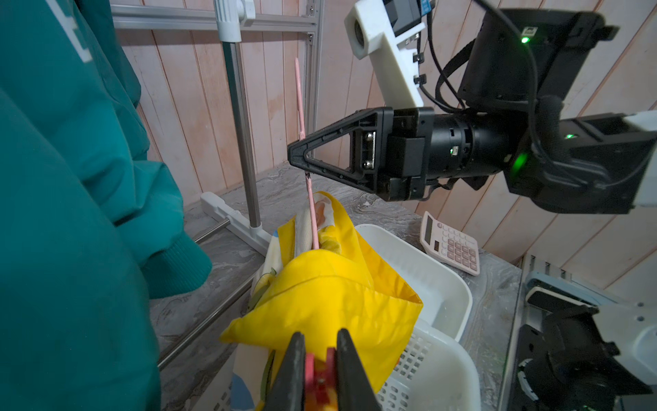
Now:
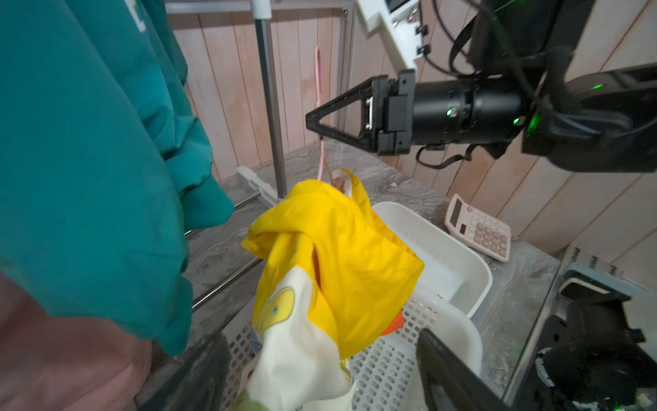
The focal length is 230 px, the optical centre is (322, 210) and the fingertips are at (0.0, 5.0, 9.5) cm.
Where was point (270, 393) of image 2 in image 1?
out of view
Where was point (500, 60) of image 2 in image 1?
[494, 100]
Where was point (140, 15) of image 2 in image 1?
[83, 40]
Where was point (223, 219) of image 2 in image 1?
[198, 282]
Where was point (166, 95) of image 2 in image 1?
[122, 141]
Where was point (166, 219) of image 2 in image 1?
[127, 321]
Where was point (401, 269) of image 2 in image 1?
[406, 322]
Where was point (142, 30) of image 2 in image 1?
[86, 60]
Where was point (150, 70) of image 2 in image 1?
[99, 111]
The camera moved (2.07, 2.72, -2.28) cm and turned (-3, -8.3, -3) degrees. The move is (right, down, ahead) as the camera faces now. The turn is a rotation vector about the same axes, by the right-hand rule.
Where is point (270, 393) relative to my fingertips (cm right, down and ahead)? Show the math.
Same point in image 1: out of view, so can't triangulate
Depth by eye ≈ 9.9 cm
Right of the camera ≈ -2.2 cm
Down from the camera ≈ 7.3 cm
From the fingertips = (right, down, depth) - fingertips = (-2.2, 7.3, 9.9) - (0.0, 5.0, 9.5) = (-2.2, 2.3, 0.4) cm
Would closing now pinch that exact spot? no
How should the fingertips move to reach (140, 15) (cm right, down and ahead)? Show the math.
Same point in image 1: (83, 40)
Lens distortion: small, but non-square pixels can throw off triangulation
Depth by eye ≈ 13.5 cm
Right of the camera ≈ -10.7 cm
Down from the camera ≈ -10.7 cm
From the fingertips = (right, down, depth) - fingertips = (-10.7, -10.7, 13.5) - (0.0, 5.0, 9.5) = (-10.7, -15.7, 4.0) cm
Would closing now pinch that exact spot? no
